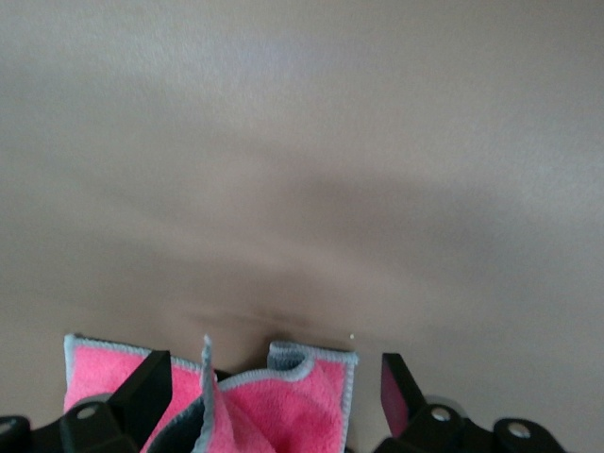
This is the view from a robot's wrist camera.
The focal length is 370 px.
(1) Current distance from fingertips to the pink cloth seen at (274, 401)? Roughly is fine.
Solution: around 0.04 m
